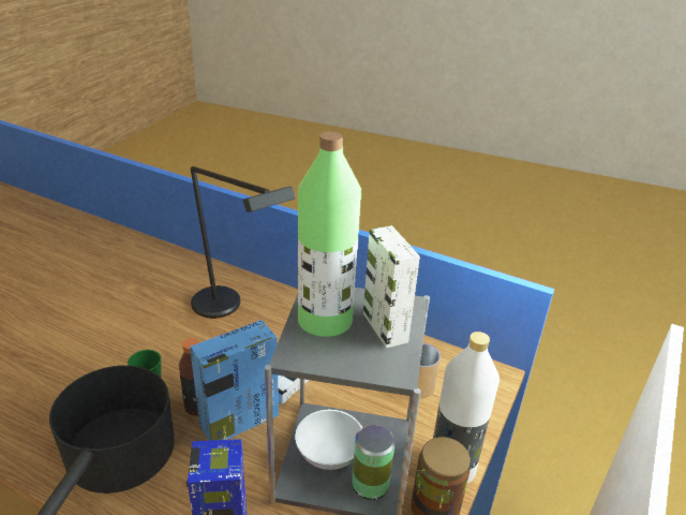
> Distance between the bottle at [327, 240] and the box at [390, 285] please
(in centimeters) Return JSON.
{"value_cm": 11.2}
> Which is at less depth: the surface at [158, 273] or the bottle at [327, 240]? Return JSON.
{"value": "bottle at [327, 240]"}
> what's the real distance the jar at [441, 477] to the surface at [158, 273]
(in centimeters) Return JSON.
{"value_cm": 96.6}
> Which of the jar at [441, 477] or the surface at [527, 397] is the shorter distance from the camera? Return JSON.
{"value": "jar at [441, 477]"}
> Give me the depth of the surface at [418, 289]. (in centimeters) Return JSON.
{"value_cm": 139.0}
